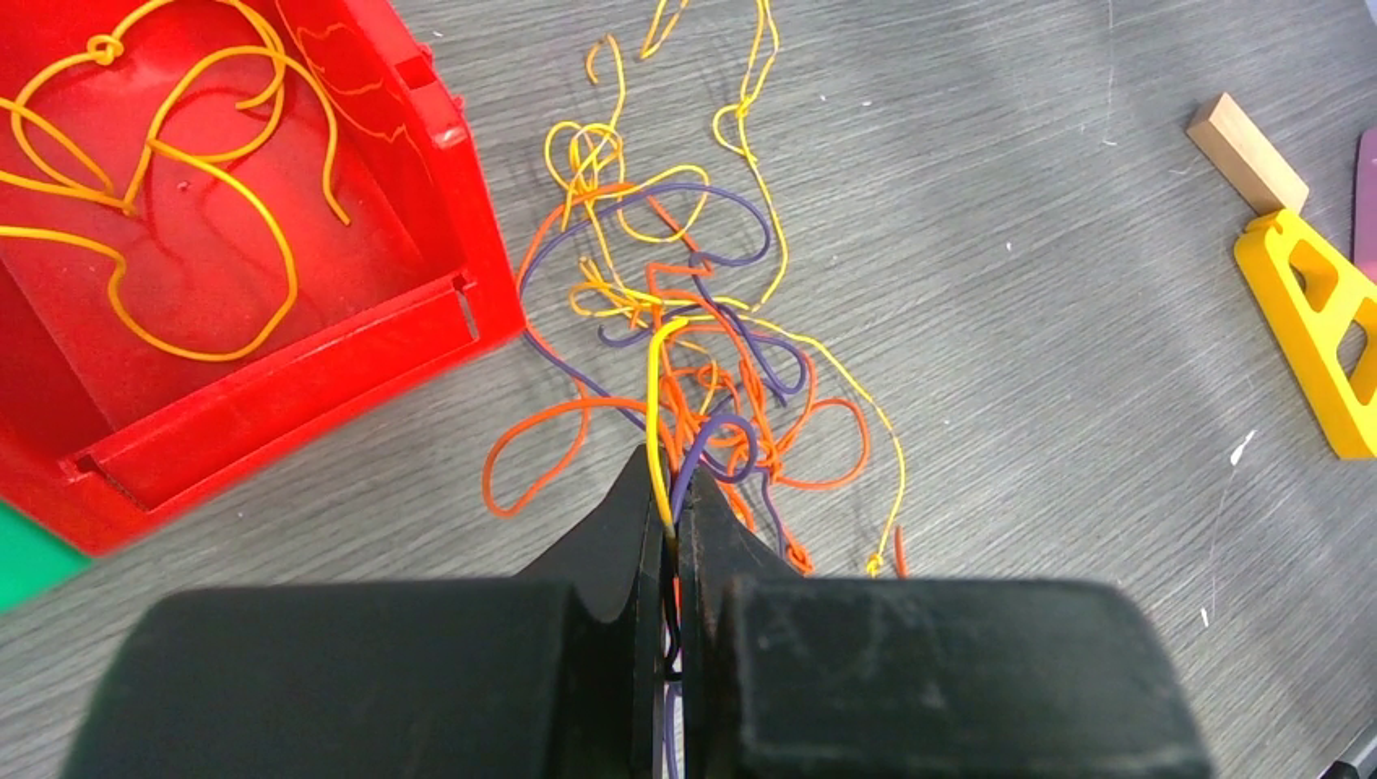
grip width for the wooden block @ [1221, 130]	1.1 inches
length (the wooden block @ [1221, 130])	2.8 inches
